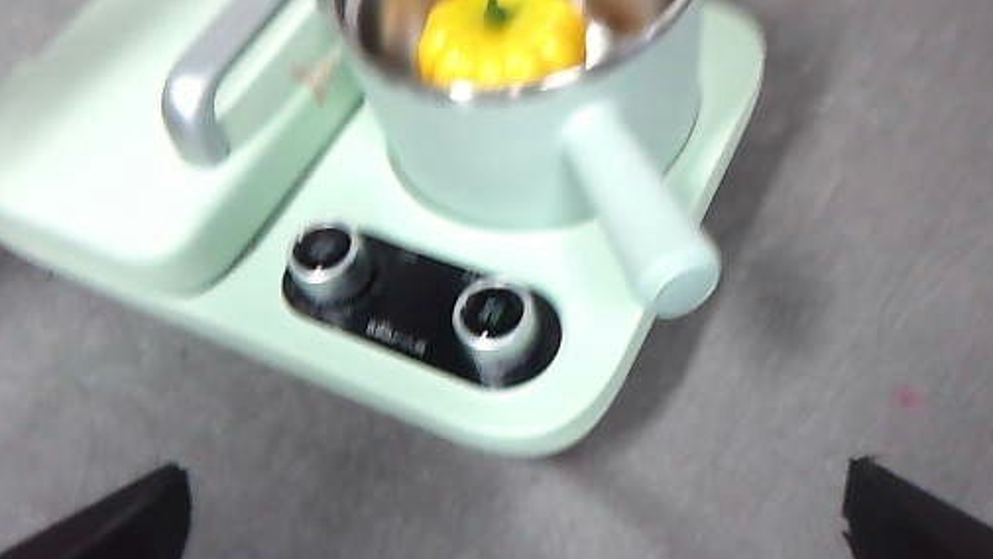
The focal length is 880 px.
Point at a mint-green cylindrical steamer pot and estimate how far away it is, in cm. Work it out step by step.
Position in the image: (575, 144)
Endpoints: (361, 82), (697, 71)
Apparent size = √((697 - 361)² + (82 - 71)²) = 336 px
True size ≈ 14.2 cm
Depth = focal length × true size / apparent size = 880 × 14.2 / 336 = 37.2 cm
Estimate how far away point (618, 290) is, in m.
0.37
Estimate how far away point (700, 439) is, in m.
0.39
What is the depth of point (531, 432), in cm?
34.5
